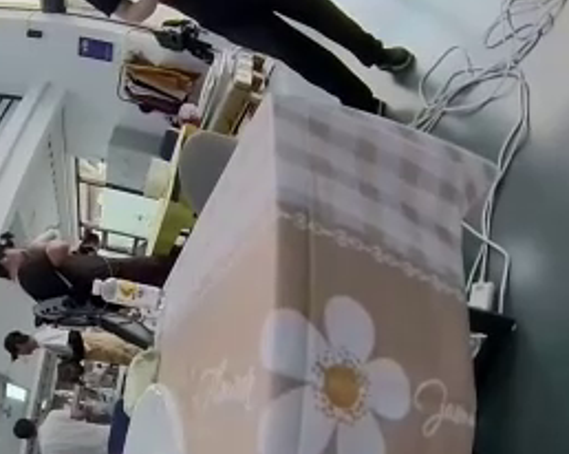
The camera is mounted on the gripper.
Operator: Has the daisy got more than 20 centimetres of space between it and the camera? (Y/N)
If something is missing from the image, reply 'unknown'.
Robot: Y.
